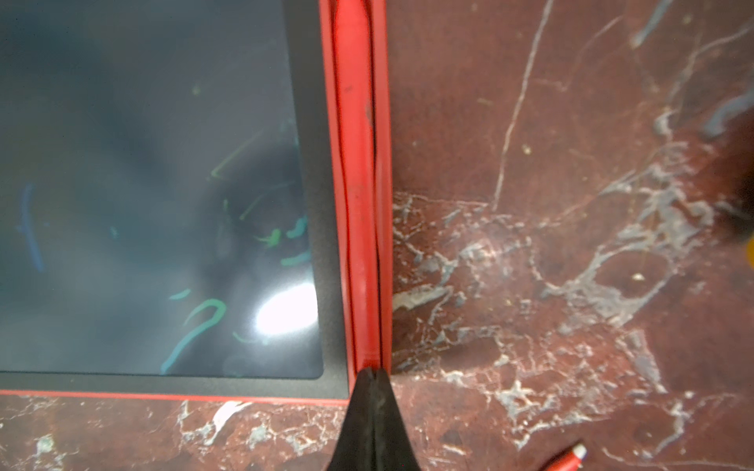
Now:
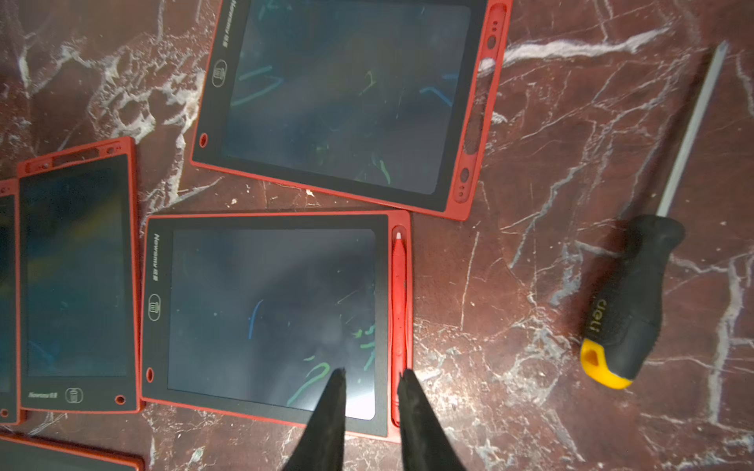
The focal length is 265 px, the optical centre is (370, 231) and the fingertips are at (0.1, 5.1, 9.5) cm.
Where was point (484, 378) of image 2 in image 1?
[528, 293]
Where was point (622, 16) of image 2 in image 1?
out of view
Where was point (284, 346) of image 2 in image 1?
[124, 280]
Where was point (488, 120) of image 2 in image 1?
out of view
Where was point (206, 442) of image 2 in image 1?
[51, 429]
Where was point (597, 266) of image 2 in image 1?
out of view
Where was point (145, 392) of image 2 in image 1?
out of view
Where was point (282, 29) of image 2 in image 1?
out of view
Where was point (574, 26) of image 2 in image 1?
out of view
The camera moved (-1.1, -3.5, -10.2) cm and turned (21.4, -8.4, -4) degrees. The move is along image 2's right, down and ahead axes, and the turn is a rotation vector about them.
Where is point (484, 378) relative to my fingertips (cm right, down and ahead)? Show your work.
In image 1: (528, 293)
Lens distortion: small
Corrected for the turn = (528, 293) rotated by (-21.4, 8.4, 4) degrees = (618, 448)
Parallax in x = 618 - 484 = 134 px
Pixels from centre = 618 - 370 = 248 px
Depth = (focal length * move right - pixels from centre * move ahead) / parallax = (265 * (-1.1) - 248 * (-10.2)) / 134 = (-291.5 - (-2529.6)) / 134 = 2238.1 / 134 = 16.7 cm
Right of the camera: about 7.2 cm
Down from the camera: about 8.6 cm
From the fingertips = (right, down, depth) - fingertips = (7.2, 8.6, 16.7) - (0.1, 5.1, 9.5) = (7.1, 3.5, 7.2) cm
Between the fingers? no
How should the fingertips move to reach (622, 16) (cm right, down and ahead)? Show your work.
In image 1: out of view, so can't triangulate
Depth by eye: about 16.0 cm
Right of the camera: about 15.3 cm
Down from the camera: about -12.1 cm
From the fingertips = (right, down, depth) - fingertips = (15.3, -12.1, 16.0) - (0.1, 5.1, 9.5) = (15.2, -17.2, 6.5) cm
Between the fingers? no
